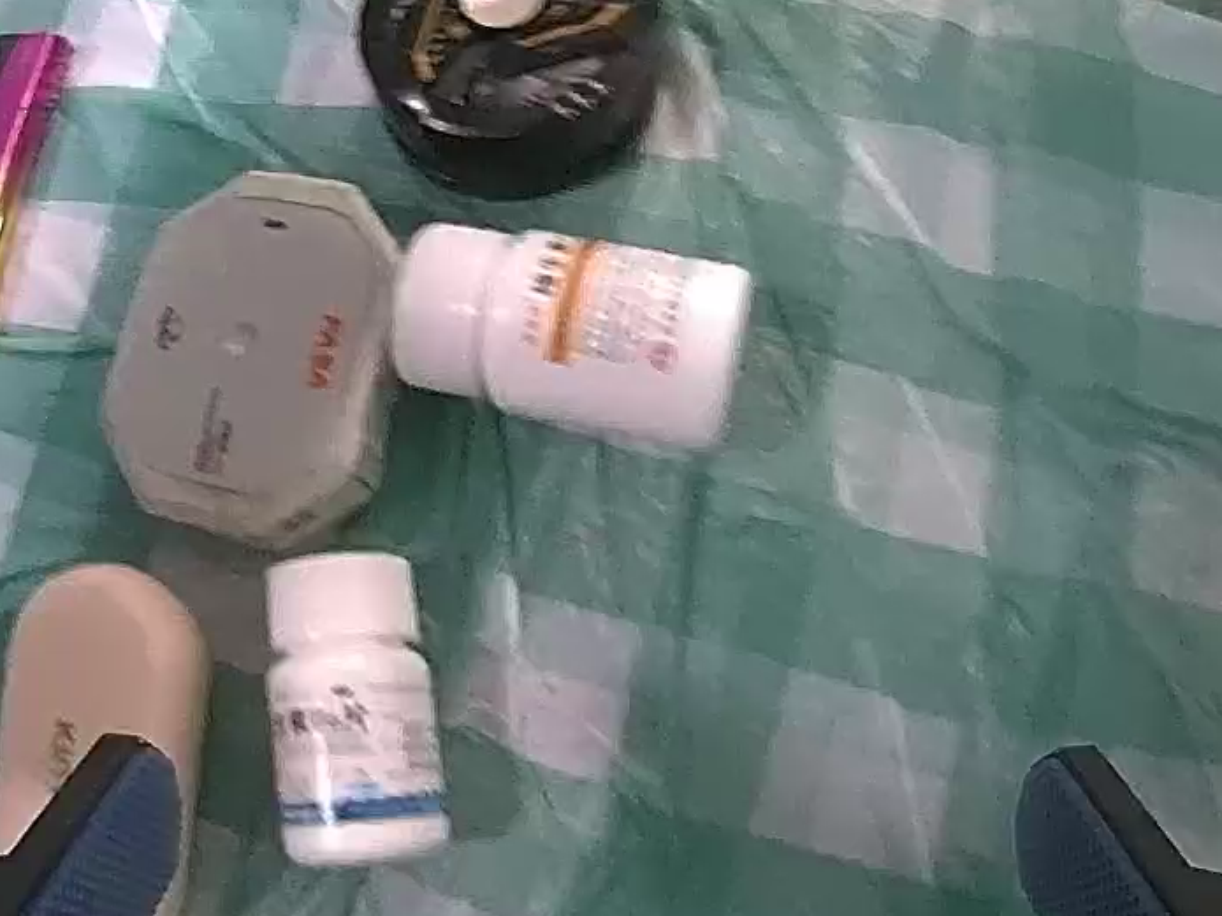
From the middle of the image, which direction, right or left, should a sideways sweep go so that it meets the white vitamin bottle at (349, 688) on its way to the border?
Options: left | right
left
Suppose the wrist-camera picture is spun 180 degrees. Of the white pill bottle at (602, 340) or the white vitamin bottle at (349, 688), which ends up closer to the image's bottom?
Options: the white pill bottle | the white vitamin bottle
the white pill bottle
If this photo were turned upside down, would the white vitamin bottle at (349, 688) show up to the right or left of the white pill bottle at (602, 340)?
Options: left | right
right
